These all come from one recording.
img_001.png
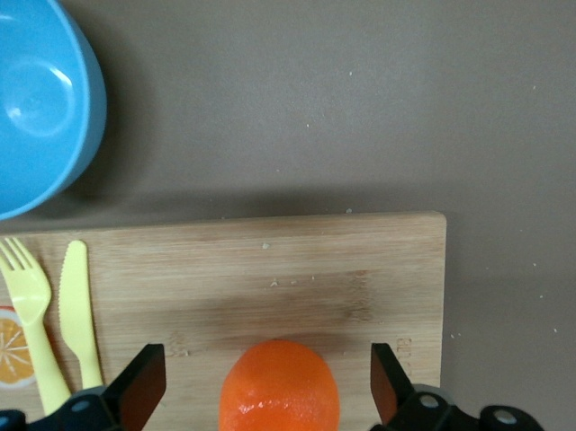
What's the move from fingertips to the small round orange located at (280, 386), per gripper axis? right 0.005 m, down 0.030 m, forward 0.022 m
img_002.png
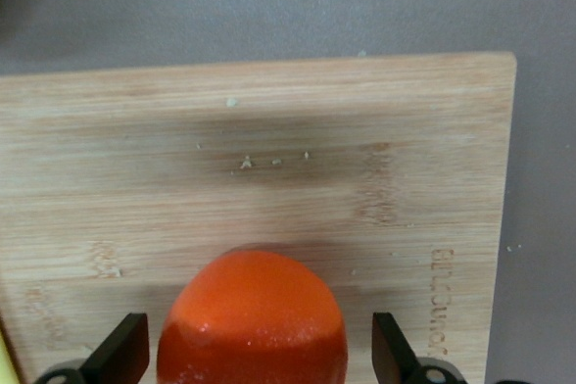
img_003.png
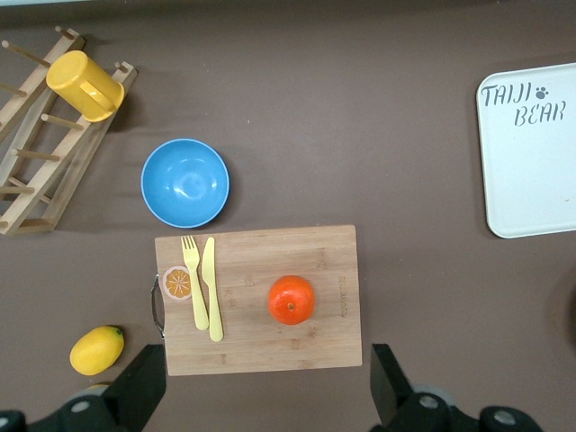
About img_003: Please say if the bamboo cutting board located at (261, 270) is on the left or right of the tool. left
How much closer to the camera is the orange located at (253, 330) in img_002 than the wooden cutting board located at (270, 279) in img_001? 0.103 m
